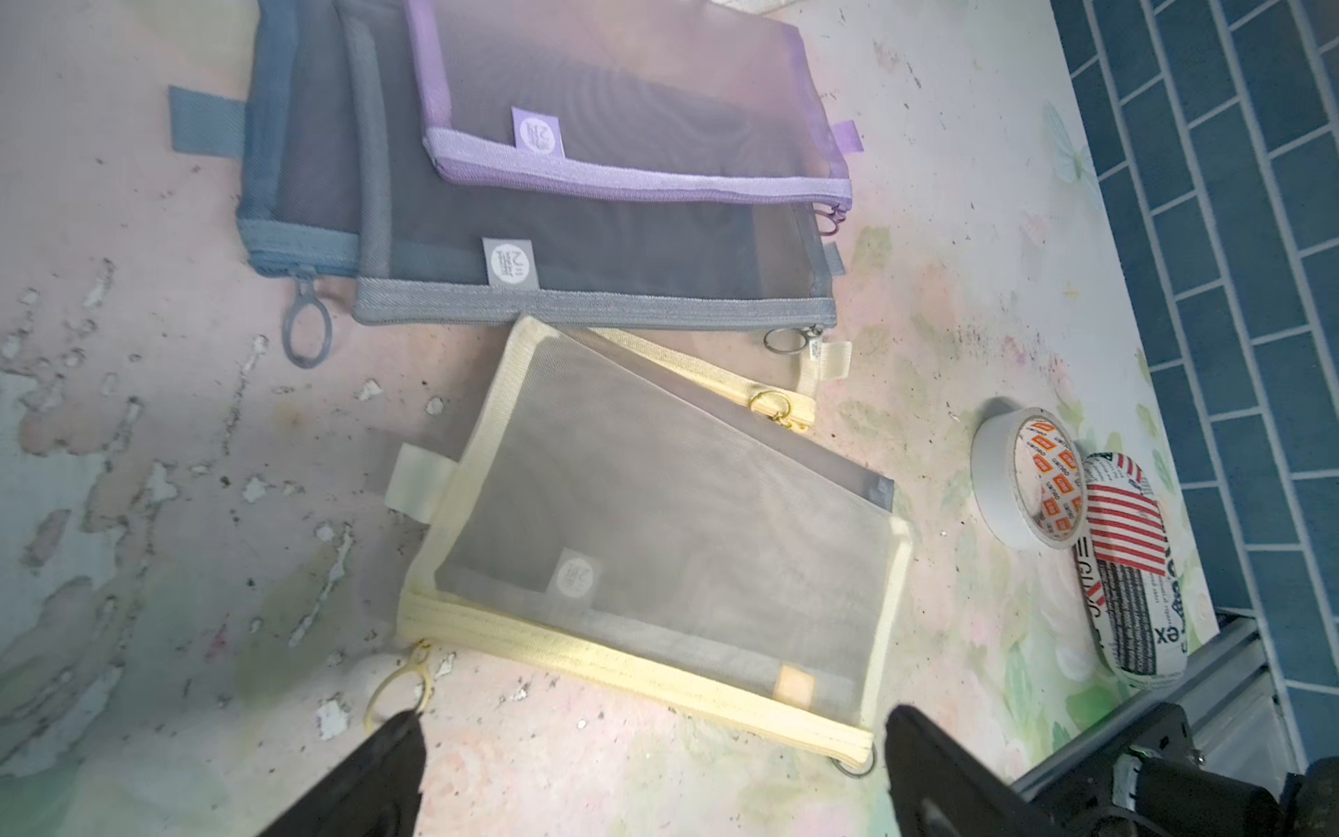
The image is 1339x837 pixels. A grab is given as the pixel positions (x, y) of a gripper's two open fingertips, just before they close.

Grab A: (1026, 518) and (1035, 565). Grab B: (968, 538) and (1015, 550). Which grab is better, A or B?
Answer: A

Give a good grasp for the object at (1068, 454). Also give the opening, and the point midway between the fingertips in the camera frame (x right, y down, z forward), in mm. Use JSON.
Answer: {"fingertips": [[1036, 502], [1042, 568]], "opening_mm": 44, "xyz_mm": [280, 58, 342]}

